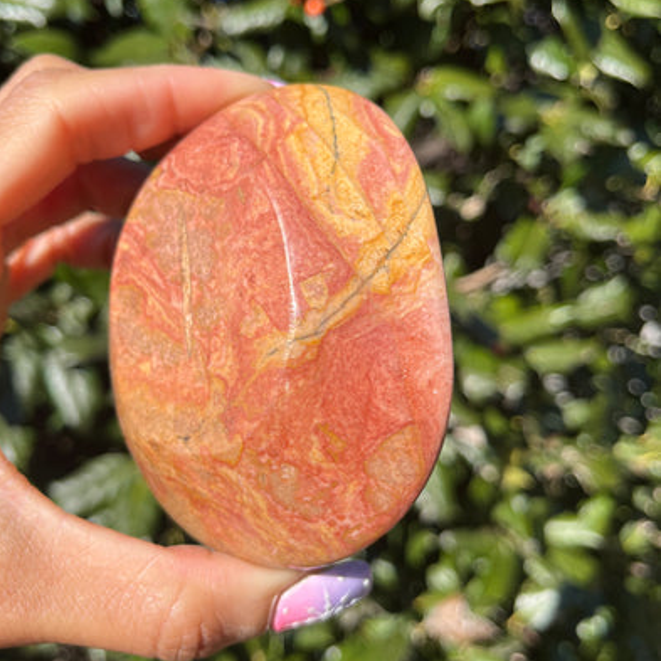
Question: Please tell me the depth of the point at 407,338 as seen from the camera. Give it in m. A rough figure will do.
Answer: 0.19

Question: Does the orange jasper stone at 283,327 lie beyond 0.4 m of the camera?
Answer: no

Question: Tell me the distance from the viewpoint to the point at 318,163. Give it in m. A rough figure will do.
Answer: 0.19

